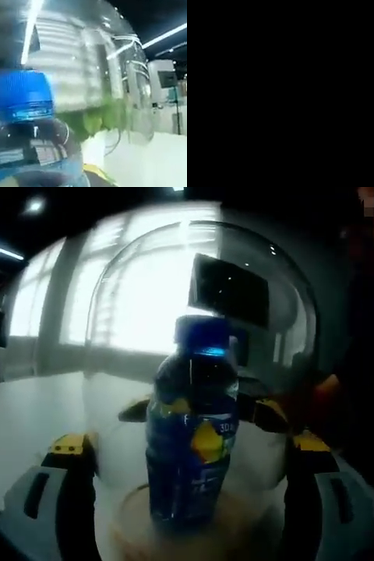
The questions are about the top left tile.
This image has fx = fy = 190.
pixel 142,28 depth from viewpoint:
401 centimeters.
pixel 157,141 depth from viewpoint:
95 centimeters.
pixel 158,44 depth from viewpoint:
458 centimeters.
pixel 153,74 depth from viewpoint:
456 centimeters.
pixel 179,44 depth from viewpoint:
457 centimeters.
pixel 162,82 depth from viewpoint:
367 centimeters.
